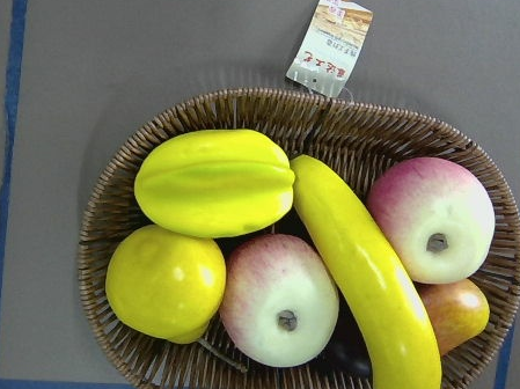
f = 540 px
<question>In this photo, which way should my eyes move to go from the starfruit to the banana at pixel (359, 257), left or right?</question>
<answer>right</answer>
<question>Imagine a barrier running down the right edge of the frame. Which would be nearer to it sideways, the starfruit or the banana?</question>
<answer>the banana</answer>
